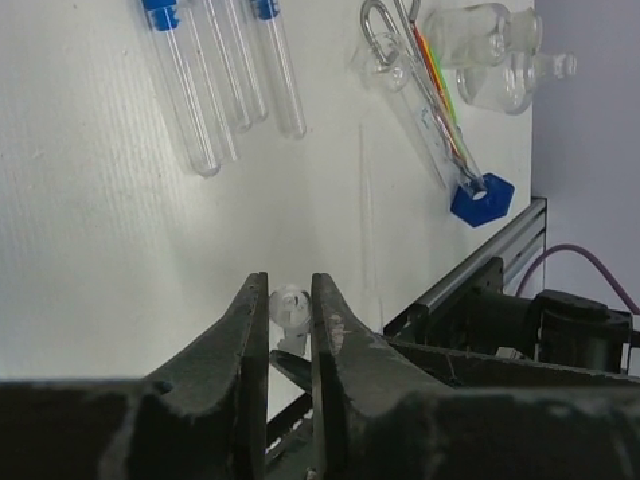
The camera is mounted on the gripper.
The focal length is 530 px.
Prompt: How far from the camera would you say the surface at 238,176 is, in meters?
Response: 0.264

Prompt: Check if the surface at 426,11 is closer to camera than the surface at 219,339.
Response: no

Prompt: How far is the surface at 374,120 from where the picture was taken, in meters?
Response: 0.363

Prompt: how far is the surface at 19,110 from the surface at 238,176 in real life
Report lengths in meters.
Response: 0.110

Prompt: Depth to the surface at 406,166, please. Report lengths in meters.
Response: 0.408

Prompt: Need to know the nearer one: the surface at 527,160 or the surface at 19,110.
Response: surface at 19,110

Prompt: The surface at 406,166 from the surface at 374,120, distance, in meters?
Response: 0.060

